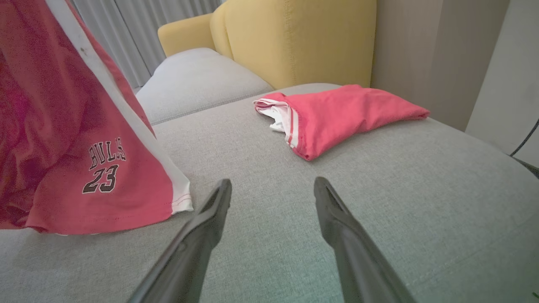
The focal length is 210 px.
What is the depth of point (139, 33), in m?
2.93
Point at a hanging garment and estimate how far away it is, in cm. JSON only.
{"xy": [84, 159], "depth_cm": 21.6}
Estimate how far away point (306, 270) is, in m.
0.16
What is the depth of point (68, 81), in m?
0.19
